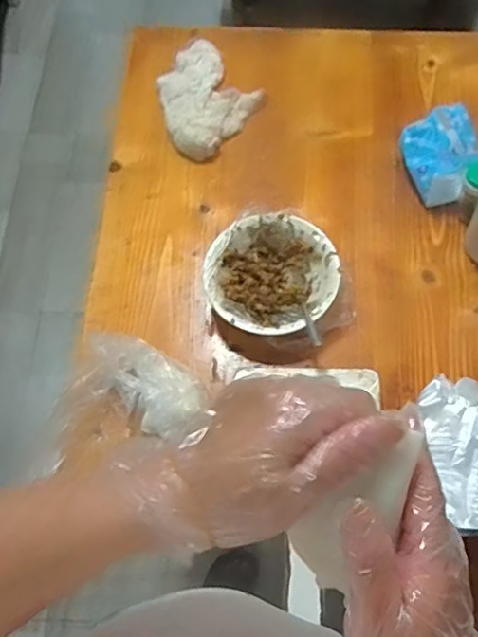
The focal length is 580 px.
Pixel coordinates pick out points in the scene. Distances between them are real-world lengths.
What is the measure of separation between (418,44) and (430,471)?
2.931ft

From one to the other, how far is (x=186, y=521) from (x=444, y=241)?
66.2 centimetres

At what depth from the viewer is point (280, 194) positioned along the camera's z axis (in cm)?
85.8

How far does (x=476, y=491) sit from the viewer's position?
25.60 inches

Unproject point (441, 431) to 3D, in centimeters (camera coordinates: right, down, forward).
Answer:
(25.1, 14.0, 68.0)

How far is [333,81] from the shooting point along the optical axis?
0.942m

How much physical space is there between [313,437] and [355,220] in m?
0.618

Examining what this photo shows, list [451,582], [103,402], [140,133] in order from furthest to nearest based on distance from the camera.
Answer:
[140,133], [103,402], [451,582]

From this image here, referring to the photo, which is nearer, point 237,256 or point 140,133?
point 237,256

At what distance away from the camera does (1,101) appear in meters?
1.974

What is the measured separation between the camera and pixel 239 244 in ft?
2.610

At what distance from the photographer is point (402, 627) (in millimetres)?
252

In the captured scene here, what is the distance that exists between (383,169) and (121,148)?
0.391 m

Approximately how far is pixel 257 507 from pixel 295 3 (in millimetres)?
2380

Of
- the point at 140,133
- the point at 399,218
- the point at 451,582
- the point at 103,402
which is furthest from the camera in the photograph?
the point at 140,133

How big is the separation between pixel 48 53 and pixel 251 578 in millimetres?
1775

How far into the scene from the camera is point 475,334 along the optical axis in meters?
0.742

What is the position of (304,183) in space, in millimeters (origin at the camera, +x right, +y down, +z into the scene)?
(100, -195, 865)

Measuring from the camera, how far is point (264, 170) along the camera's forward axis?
2.880ft

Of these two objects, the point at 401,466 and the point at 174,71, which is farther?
the point at 174,71

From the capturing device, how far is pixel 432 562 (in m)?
0.265

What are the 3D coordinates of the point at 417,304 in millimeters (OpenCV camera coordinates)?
(246, -18, 773)

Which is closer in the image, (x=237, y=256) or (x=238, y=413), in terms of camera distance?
(x=238, y=413)
